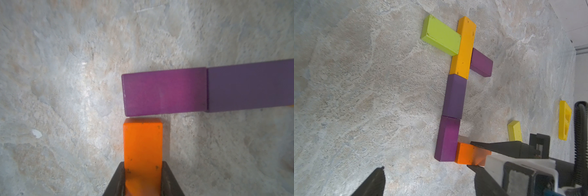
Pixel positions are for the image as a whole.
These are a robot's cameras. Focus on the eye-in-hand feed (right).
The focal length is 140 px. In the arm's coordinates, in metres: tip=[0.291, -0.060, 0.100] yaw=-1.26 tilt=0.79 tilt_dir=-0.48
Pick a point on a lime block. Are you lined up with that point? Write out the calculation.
Lime block: pixel (441, 35)
Going straight down, the gripper lands at: (387, 141)
Error right in the image ≈ 0.066 m
Error up in the image ≈ 0.127 m
Image right, in the arm's axes = (cos(yaw), sin(yaw)) = (cos(-1.26), sin(-1.26)) = (0.306, -0.952)
Image up, in the arm's axes = (-sin(yaw), cos(yaw)) = (0.952, 0.306)
Move = error right × image right + error up × image up = 0.066 × (0.306, -0.952) + 0.127 × (0.952, 0.306) = (0.141, -0.024) m
New position = tip + move = (0.291, -0.060) + (0.141, -0.024) = (0.432, -0.084) m
Length of the move = √(0.141² + (-0.024)²) = 0.143 m
Lined up (within 0.02 m)? 0.143 ≥ 0.02, so no
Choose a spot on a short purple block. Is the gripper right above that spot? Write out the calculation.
Short purple block: pixel (481, 62)
Going straight down, the gripper lands at: (387, 141)
Error right in the image ≈ 0.155 m
Error up in the image ≈ 0.104 m
Image right, in the arm's axes = (cos(yaw), sin(yaw)) = (cos(-1.26), sin(-1.26)) = (0.306, -0.952)
Image up, in the arm's axes = (-sin(yaw), cos(yaw)) = (0.952, 0.306)
Move = error right × image right + error up × image up = 0.155 × (0.306, -0.952) + 0.104 × (0.952, 0.306) = (0.146, -0.116) m
New position = tip + move = (0.291, -0.060) + (0.146, -0.116) = (0.437, -0.176) m
Length of the move = √(0.146² + (-0.116)²) = 0.186 m
Lined up (within 0.02 m)? 0.186 ≥ 0.02, so no
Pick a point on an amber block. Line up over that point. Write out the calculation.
Amber block: pixel (463, 48)
Going straight down, the gripper lands at: (387, 141)
Error right in the image ≈ 0.111 m
Error up in the image ≈ 0.120 m
Image right, in the arm's axes = (cos(yaw), sin(yaw)) = (cos(-1.26), sin(-1.26)) = (0.306, -0.952)
Image up, in the arm's axes = (-sin(yaw), cos(yaw)) = (0.952, 0.306)
Move = error right × image right + error up × image up = 0.111 × (0.306, -0.952) + 0.120 × (0.952, 0.306) = (0.148, -0.069) m
New position = tip + move = (0.291, -0.060) + (0.148, -0.069) = (0.439, -0.129) m
Length of the move = √(0.148² + (-0.069)²) = 0.163 m
Already lined up (within 0.02 m)? 0.163 ≥ 0.02, so no
